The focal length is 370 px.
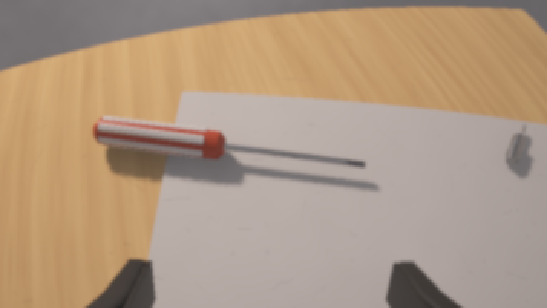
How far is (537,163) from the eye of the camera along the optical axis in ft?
0.701

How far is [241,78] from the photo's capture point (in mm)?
236

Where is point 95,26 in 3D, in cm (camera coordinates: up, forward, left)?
(57.4, 147.6, 78.6)

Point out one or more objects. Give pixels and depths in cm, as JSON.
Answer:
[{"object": "screwdriver", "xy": [189, 141], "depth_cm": 18.4}, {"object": "plug", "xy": [515, 147], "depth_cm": 20.6}]

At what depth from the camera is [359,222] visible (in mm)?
181

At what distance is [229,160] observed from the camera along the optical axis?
0.197 metres

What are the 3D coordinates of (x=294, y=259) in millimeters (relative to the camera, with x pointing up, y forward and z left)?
(-49, 167, -10)

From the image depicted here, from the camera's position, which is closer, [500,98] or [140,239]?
[140,239]

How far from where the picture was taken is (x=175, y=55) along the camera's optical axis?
0.246 metres

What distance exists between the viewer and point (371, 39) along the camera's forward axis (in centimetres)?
27.4

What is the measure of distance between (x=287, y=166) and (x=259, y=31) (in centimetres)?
12.1

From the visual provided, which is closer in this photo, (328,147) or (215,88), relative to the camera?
(328,147)

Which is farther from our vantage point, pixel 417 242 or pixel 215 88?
pixel 215 88

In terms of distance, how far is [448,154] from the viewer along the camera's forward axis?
0.692ft

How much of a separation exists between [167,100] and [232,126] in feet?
0.152

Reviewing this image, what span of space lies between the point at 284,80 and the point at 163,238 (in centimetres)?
12.7

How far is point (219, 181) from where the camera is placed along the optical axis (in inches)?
7.42

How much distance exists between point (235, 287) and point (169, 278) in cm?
3.0
